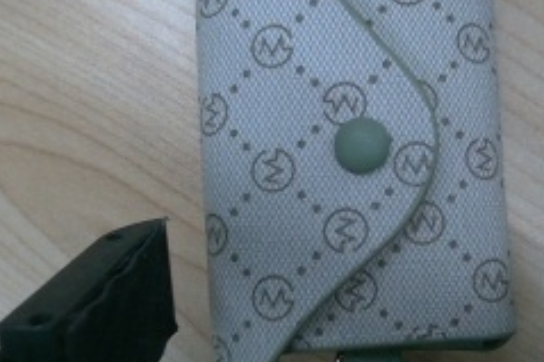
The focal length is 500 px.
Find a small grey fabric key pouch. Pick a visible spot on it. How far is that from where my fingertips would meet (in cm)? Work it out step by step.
Where the fingertips would meet: at (368, 240), depth ≈ 11.2 cm
Small grey fabric key pouch: at (356, 153), depth ≈ 9.3 cm
Ahead = object depth - fingertip depth = 9.3 - 11.2 = -1.9 cm
Right of the fingertips ≈ -0.4 cm
Down from the fingertips ≈ -1.7 cm
Total distance = √(ahead² + right² + down²) = √((-1.9)² + (-0.4)² + (-1.7)²) = 2.6 cm
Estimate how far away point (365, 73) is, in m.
0.10
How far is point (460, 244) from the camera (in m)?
0.10
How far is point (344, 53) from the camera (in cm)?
9.5
